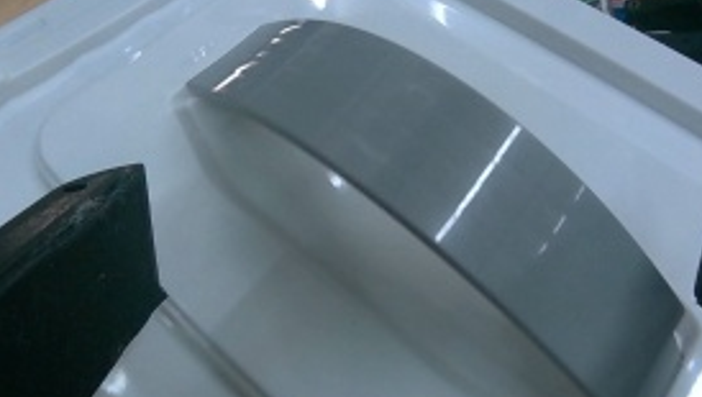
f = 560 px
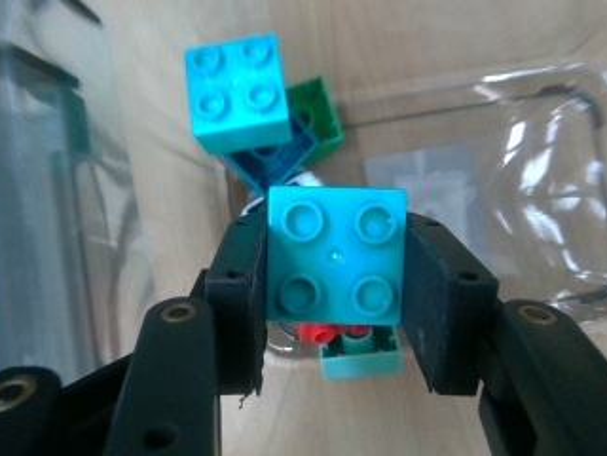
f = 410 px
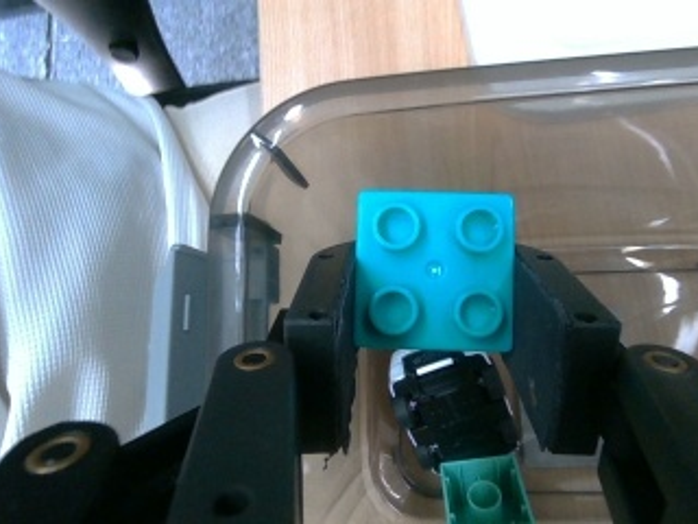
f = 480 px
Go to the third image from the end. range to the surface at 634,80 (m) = 0.18
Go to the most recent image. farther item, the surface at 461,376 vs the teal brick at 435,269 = surface at 461,376
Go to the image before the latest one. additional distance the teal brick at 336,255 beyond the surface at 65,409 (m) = 0.04
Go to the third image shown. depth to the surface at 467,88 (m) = 0.12
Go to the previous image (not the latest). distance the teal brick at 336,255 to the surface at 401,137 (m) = 0.12
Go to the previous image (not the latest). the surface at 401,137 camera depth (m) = 0.20
